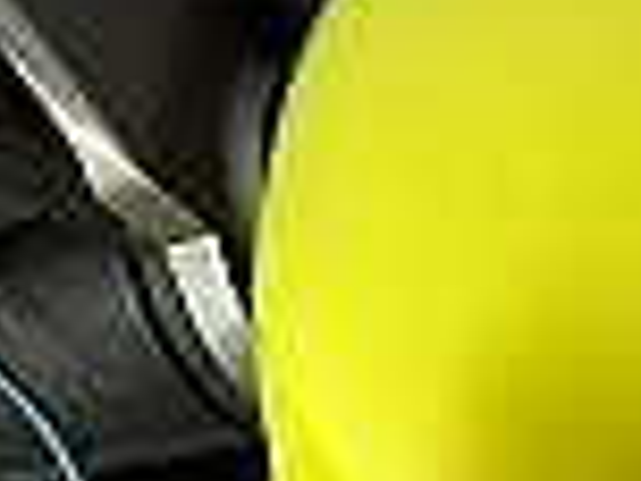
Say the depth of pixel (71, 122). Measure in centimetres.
16.9 cm or so.
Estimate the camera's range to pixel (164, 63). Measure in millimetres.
Looks like 188 mm.
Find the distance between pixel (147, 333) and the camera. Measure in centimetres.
About 19.8 cm.
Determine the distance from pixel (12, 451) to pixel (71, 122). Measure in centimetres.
Roughly 12.6 cm.
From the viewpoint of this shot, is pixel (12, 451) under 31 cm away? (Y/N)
Y
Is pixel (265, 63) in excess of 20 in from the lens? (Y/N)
N
